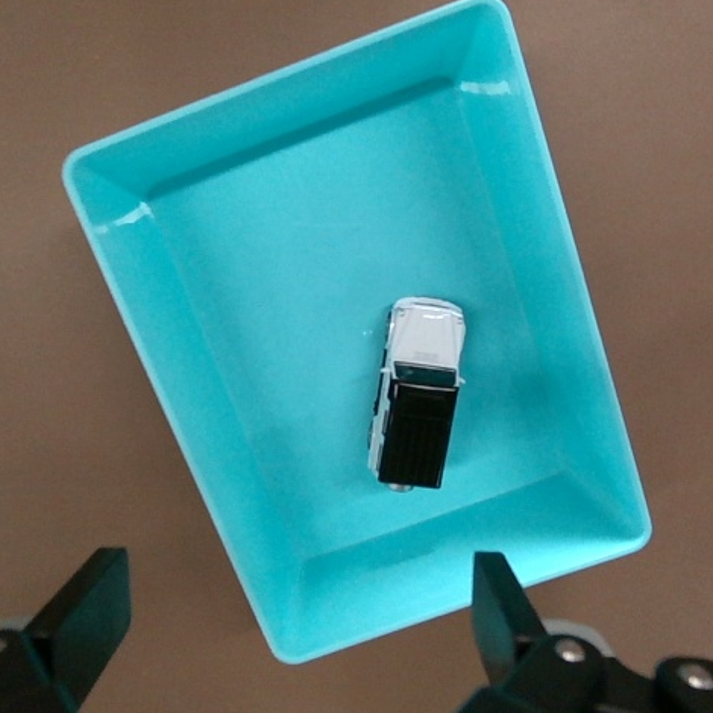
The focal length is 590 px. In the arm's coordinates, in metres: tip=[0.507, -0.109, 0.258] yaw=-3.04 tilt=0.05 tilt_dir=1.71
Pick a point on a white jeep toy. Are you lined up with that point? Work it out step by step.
White jeep toy: pixel (420, 393)
Where the gripper would land: (325, 373)
Offset right in the picture ≈ 0.062 m
Offset up in the picture ≈ -0.003 m
Picture right, in the arm's axes = (cos(yaw), sin(yaw)) = (cos(-3.04), sin(-3.04)) = (-0.995, -0.101)
Picture up, in the arm's axes = (-sin(yaw), cos(yaw)) = (0.101, -0.995)
Move = offset right × picture right + offset up × picture up = 0.062 × (-0.995, -0.101) + (-0.003) × (0.101, -0.995) = (-0.062, -0.003) m
Goal = tip + move = (0.507, -0.109) + (-0.062, -0.003) = (0.445, -0.112) m
Length of the move = √((-0.062)² + (-0.003)²) = 0.062 m
Lined up (within 0.02 m)? 0.062 ≥ 0.02, so no
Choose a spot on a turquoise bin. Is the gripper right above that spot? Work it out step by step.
Turquoise bin: pixel (313, 91)
Where the gripper would land: (325, 373)
Offset right in the picture ≈ -0.003 m
Offset up in the picture ≈ 0.176 m
Picture right, in the arm's axes = (cos(yaw), sin(yaw)) = (cos(-3.04), sin(-3.04)) = (-0.995, -0.101)
Picture up, in the arm's axes = (-sin(yaw), cos(yaw)) = (0.101, -0.995)
Move = offset right × picture right + offset up × picture up = -0.003 × (-0.995, -0.101) + 0.176 × (0.101, -0.995) = (0.021, -0.175) m
Goal = tip + move = (0.507, -0.109) + (0.021, -0.175) = (0.528, -0.284) m
Length of the move = √(0.021² + (-0.175)²) = 0.176 m
Lined up (within 0.02 m)? 0.176 ≥ 0.02, so no
